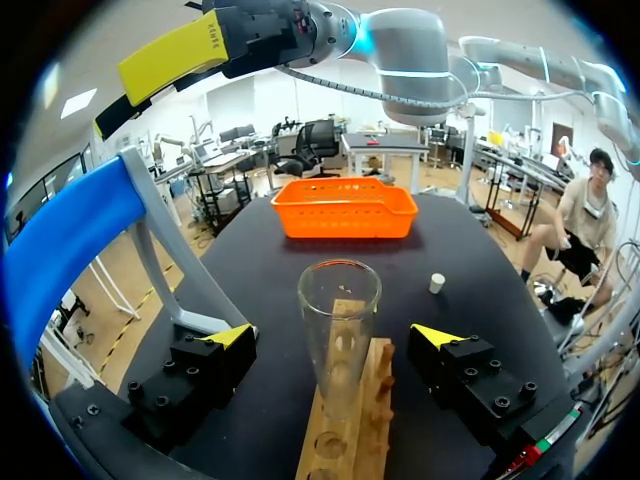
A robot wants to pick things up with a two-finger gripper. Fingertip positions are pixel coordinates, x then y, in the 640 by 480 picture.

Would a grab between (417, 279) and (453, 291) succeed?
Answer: Yes

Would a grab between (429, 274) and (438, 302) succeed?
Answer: Yes

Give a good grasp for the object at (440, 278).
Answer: [[423, 283], [446, 292]]

